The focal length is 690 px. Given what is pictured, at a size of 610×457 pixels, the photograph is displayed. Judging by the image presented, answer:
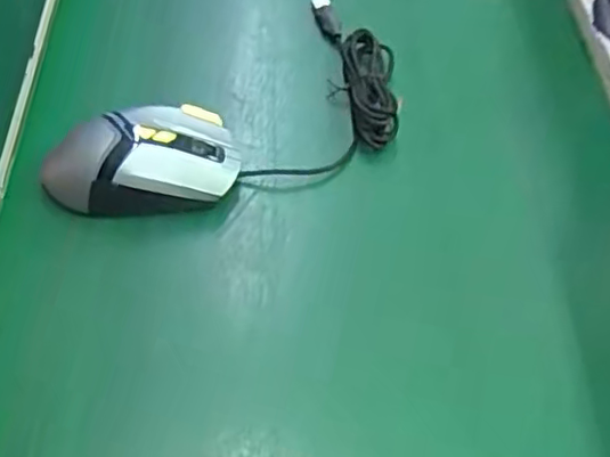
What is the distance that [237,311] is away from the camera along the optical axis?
44.7 cm

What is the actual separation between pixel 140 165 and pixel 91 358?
0.155 metres

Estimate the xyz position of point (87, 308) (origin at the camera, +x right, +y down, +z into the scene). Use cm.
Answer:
(-15.4, 5.6, 46.8)

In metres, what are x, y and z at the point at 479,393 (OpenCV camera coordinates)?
(0.111, 0.107, 0.453)

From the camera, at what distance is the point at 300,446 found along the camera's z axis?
0.451 meters

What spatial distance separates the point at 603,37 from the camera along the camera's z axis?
0.553 m

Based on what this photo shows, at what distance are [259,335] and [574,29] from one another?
0.349 metres

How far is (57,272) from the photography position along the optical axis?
472 mm

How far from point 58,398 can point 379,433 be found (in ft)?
0.739

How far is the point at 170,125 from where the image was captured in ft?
1.385

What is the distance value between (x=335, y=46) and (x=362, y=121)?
96 mm

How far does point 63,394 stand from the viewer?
46.9 centimetres

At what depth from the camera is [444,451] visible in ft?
1.452

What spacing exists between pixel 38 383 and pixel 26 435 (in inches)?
1.49

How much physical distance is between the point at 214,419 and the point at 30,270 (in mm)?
174

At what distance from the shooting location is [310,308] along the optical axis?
1.498ft

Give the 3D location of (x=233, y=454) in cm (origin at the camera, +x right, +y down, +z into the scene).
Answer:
(-4.8, 15.1, 45.0)

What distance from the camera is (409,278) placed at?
47.6 centimetres
